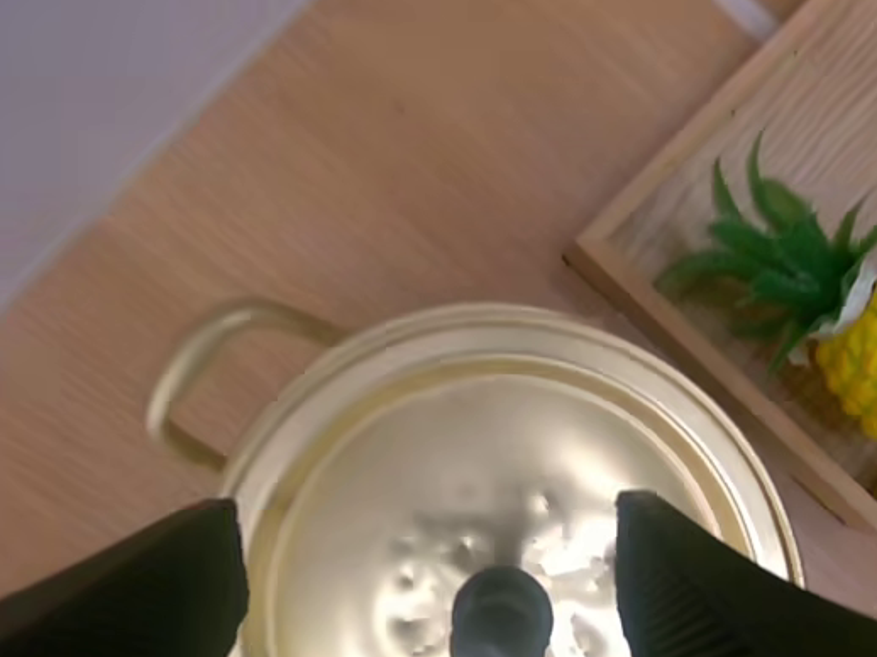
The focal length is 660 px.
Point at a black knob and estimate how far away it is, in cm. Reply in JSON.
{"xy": [503, 615], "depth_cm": 15.7}
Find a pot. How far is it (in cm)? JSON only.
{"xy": [454, 442], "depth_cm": 19.0}
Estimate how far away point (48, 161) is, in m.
0.240
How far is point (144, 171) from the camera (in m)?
0.258
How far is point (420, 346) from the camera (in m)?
0.188
